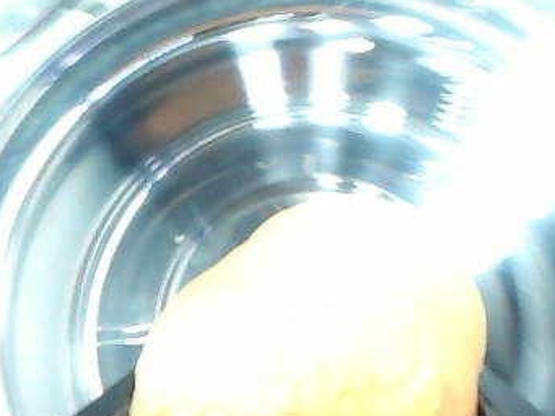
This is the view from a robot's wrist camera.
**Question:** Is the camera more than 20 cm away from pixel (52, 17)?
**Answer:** Yes

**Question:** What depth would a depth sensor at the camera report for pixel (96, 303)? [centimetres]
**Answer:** Approximately 32.9 cm

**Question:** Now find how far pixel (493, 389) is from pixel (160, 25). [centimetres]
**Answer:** Approximately 20.5 cm

